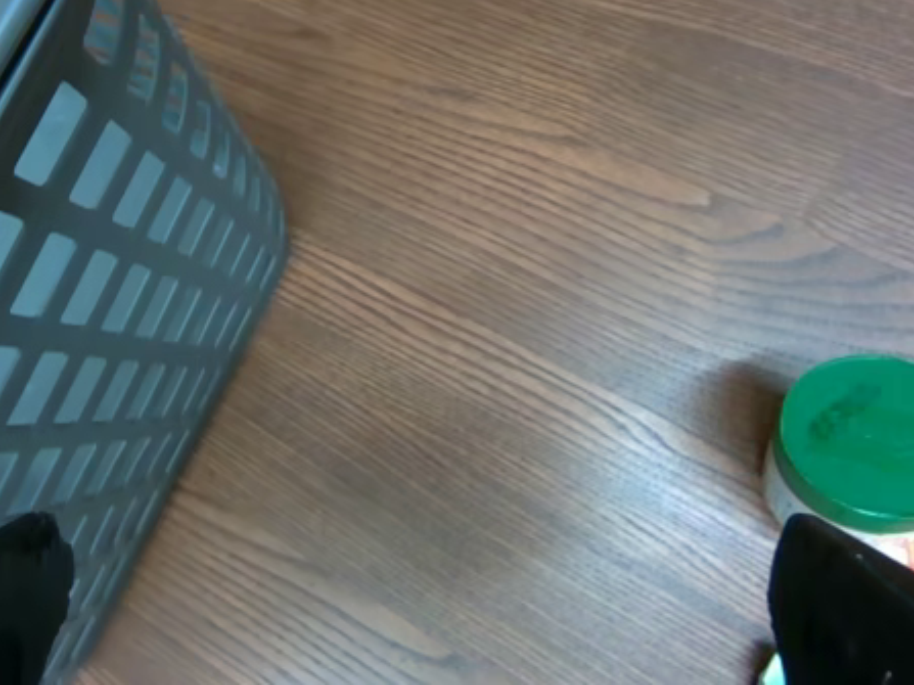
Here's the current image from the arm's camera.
Where's the green-lidded jar relative to the claw, left or right? Answer: right
At what distance from the camera does the green-lidded jar appear? Answer: 249 mm
